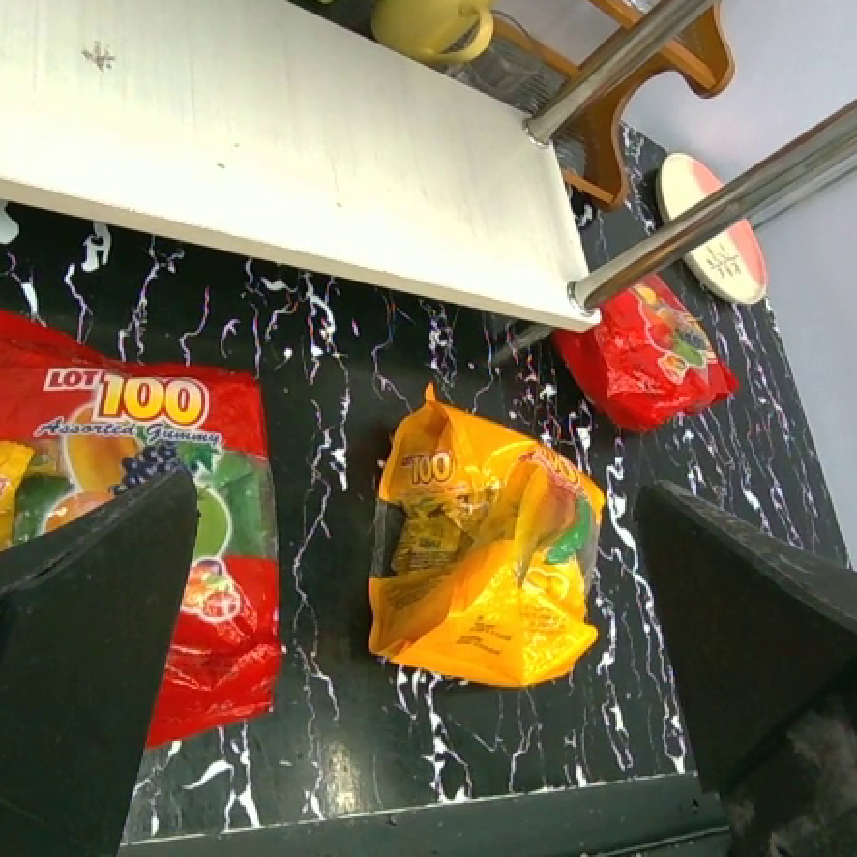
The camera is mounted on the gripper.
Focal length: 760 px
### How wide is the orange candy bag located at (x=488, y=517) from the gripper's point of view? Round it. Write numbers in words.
thirteen centimetres

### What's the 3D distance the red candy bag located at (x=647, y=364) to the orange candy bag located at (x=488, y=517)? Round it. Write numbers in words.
twenty-four centimetres

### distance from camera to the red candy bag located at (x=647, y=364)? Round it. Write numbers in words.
fifty-nine centimetres

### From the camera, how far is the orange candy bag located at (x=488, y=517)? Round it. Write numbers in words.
forty-two centimetres

